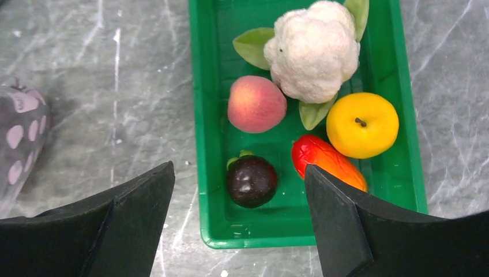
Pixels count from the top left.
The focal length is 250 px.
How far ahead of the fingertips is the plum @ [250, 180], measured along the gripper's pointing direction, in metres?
0.064 metres.

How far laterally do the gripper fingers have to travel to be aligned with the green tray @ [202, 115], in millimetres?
Left by 50 millimetres.

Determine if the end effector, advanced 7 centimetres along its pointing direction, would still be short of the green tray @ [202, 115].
Yes.

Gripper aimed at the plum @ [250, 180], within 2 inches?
No.

